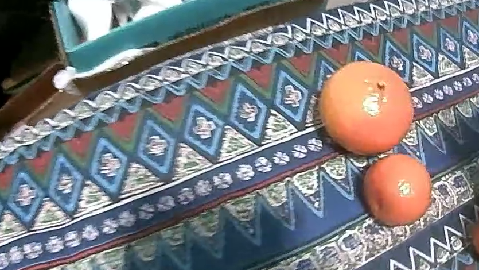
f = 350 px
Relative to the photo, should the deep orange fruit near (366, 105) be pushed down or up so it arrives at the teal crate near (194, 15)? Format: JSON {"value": "up"}
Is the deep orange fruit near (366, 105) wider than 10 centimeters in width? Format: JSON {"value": false}
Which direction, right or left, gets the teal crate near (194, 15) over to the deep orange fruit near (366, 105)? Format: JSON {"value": "right"}
